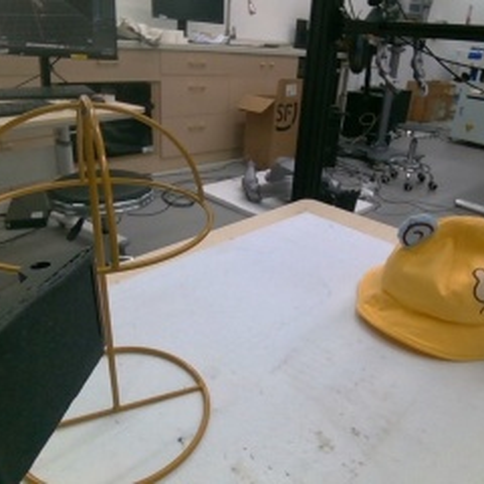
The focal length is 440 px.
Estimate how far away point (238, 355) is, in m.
0.450
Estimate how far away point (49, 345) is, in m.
0.077
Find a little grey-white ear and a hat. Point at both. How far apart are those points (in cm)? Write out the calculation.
Little grey-white ear: pixel (418, 226), depth ≈ 47.9 cm
Hat: pixel (442, 297), depth ≈ 46.4 cm
Gap across the image ≈ 7.8 cm
Depth gap = 47.9 − 46.4 = 1.5 cm
Total distance = √(gap across the image² + depth gap²) = √(7.8² + 1.5²) = 7.9 cm
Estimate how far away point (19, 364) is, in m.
0.069
